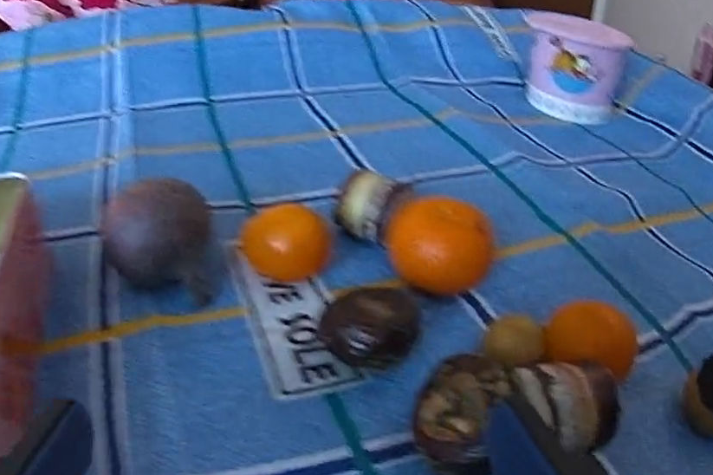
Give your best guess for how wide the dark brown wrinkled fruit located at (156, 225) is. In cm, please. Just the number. 4.6
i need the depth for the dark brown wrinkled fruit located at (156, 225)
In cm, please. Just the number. 20.6
